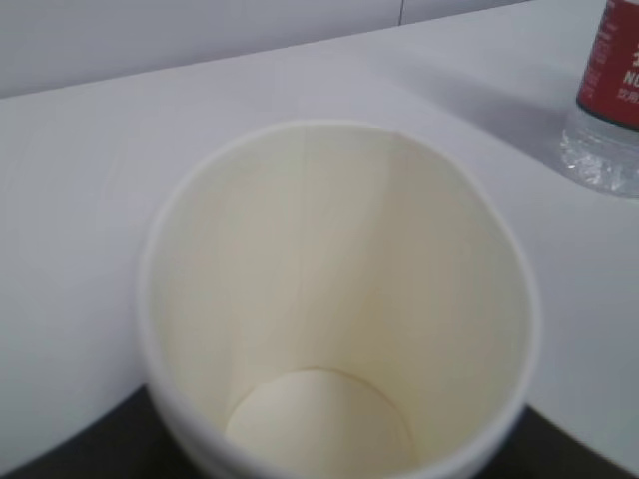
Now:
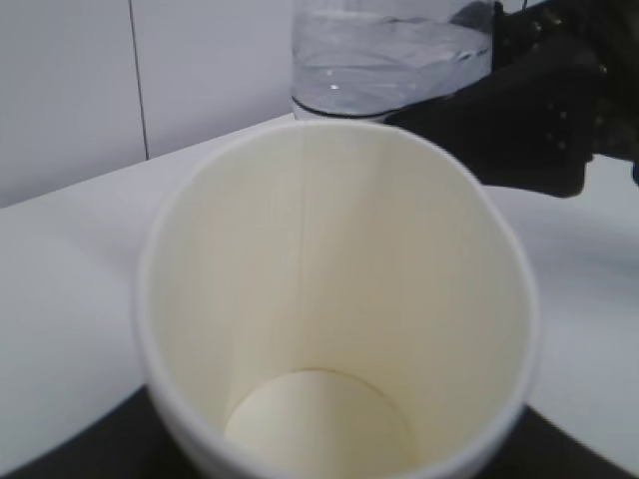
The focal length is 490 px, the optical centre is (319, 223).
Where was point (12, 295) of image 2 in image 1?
[330, 98]
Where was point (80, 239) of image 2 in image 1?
[366, 72]
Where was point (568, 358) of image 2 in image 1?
out of view
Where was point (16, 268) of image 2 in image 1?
[326, 83]
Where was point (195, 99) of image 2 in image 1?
out of view
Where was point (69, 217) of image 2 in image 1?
[351, 56]
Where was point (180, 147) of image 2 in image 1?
[424, 19]
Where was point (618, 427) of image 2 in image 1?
out of view
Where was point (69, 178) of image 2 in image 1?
[341, 31]
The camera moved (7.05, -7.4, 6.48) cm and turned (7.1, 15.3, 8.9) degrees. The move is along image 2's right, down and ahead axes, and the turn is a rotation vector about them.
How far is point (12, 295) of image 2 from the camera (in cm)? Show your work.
Match in image 1: (330, 98)
Lens distortion: small
Corrected for the turn = (330, 98) rotated by (-7.1, -15.3, -8.9) degrees = (183, 168)
Disparity in x = 183 - 12 = 171 px
Pixels from centre = 183 - 319 = -136 px
Depth = (focal length * move right - pixels from centre * move ahead) / disparity = (490 * 7.05 - (-136) * 6.48) / 171 = (3454.5 - (-881.28)) / 171 = 4335.78 / 171 = 25.4 cm
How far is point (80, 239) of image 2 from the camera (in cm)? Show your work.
Match in image 1: (366, 72)
Lens distortion: small
Corrected for the turn = (366, 72) rotated by (-7.1, -15.3, -8.9) degrees = (216, 139)
Disparity in x = 216 - 80 = 136 px
Pixels from centre = 216 - 319 = -103 px
Depth = (focal length * move right - pixels from centre * move ahead) / disparity = (490 * 7.05 - (-103) * 6.48) / 136 = (3454.5 - (-667.44)) / 136 = 4121.94 / 136 = 30.3 cm
